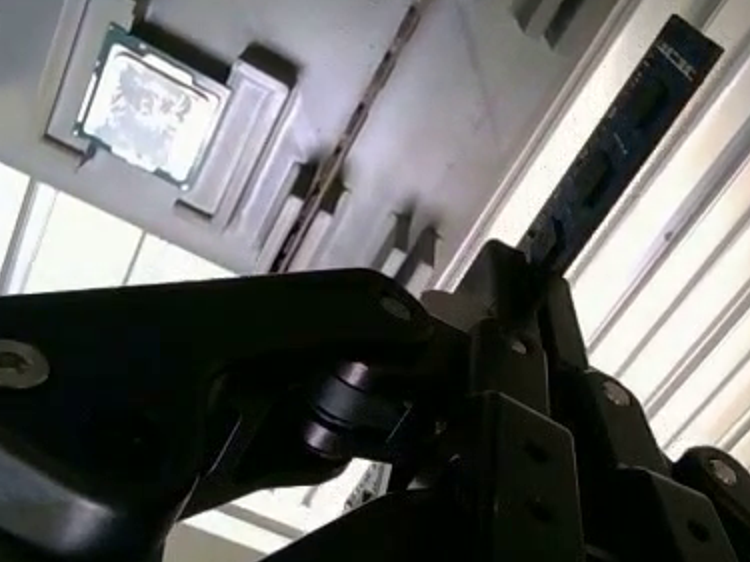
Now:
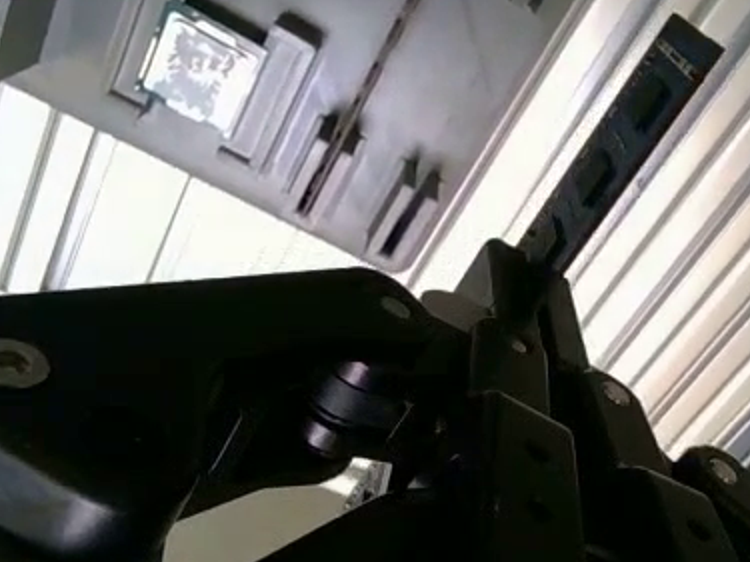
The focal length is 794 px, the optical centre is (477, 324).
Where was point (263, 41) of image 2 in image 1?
[225, 78]
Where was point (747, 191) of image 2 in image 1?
out of view
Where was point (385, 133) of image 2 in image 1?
[372, 184]
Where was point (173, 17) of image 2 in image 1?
[115, 49]
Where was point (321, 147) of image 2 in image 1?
[295, 203]
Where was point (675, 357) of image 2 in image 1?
[705, 430]
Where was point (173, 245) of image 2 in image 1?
hidden
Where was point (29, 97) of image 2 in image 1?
out of view
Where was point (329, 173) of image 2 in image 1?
[305, 234]
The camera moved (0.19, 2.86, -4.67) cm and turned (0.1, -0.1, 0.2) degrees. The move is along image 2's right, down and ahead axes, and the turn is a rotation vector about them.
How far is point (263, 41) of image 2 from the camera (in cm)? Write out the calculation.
Match in image 1: (225, 78)
Lens distortion: small
Without the rotation = (225, 78) rotated by (-0.1, 0.1, -0.2) degrees = (226, 81)
Parallax in y = 81 - 41 = 40 px
Pixels from centre = 81 - 324 = -243 px
Depth = (focal length · move down - pixels from centre · move ahead) / parallax = (794 · 2.86 - (-243) · (-4.67)) / 40 = (2270.84 - 1134.81) / 40 = 1136.03 / 40 = 28.4 cm
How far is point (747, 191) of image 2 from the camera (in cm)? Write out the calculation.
Match in image 1: out of view, so can't triangulate
Estimated depth ≈ 33.0 cm
